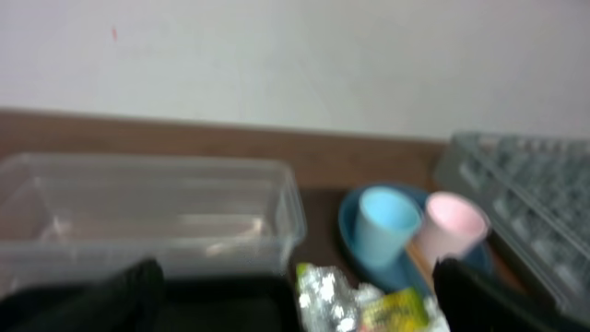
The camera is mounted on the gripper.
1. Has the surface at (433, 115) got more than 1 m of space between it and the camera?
Nope
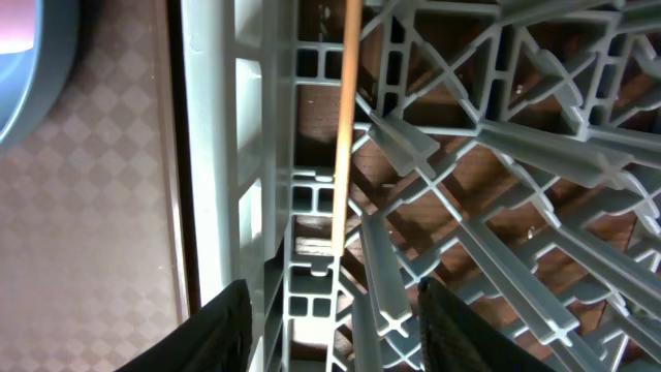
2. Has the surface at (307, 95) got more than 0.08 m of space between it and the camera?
Yep
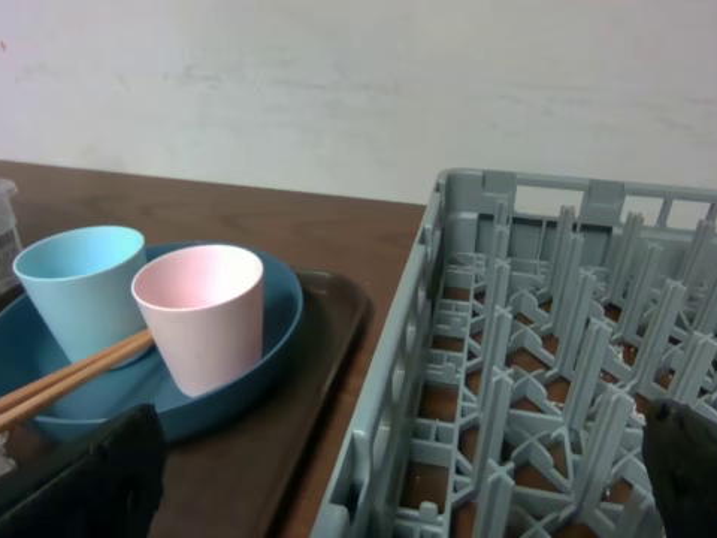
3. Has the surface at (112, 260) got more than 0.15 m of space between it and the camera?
Yep
